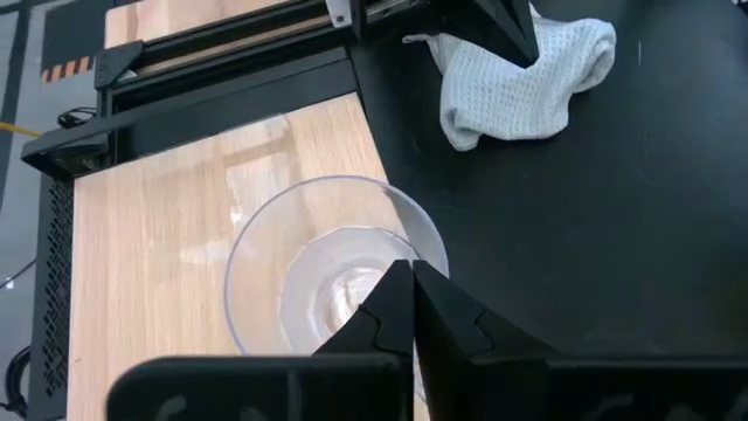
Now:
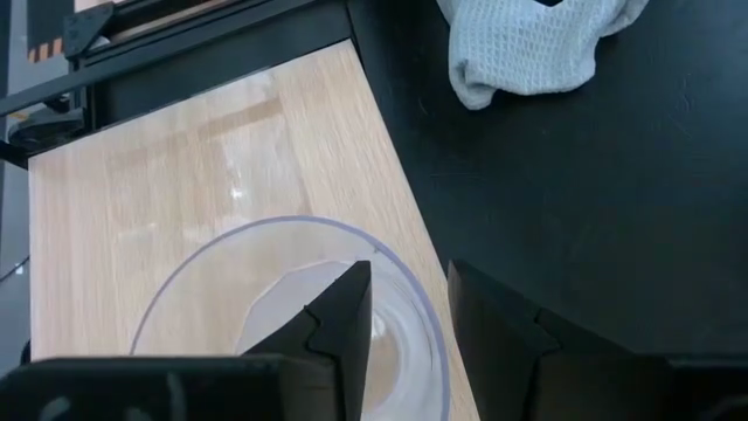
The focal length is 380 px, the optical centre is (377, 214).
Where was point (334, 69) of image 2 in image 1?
[341, 115]
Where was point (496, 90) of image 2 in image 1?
[481, 135]
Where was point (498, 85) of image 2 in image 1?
[483, 131]
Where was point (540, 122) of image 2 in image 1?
[519, 164]
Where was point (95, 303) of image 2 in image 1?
[127, 304]
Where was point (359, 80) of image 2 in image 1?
[362, 125]
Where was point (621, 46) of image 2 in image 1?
[591, 101]
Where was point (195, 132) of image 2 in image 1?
[221, 162]
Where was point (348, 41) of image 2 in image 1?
[354, 93]
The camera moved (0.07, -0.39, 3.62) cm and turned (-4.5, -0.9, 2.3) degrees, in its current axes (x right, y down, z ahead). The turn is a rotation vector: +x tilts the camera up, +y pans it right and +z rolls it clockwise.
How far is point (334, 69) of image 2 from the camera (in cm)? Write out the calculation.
In image 1: (341, 115)
Lens distortion: small
Corrected for the turn = (341, 115) rotated by (4.5, 0.9, -2.3) degrees = (342, 84)
Disparity in y = 84 - 69 = 15 px
Pixels from centre = 84 - 214 = -130 px
Depth = (focal length × move down - pixels from centre × move ahead) / disparity = (380 × (-0.39) - (-130) × 3.62) / 15 = (-148.2 - (-470.6)) / 15 = 322.4 / 15 = 21.5 cm
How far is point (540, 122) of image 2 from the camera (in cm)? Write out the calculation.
In image 1: (519, 164)
Lens distortion: small
Corrected for the turn = (519, 164) rotated by (4.5, 0.9, -2.3) degrees = (525, 127)
Disparity in x = 525 - 540 = -15 px
Pixels from centre = 525 - 377 = 148 px
Depth = (focal length × move right - pixels from centre × move ahead) / disparity = (380 × 0.07 - 148 × 3.62) / (-15) = (26.6 - 535.76) / (-15) = -509.16 / (-15) = 33.9 cm
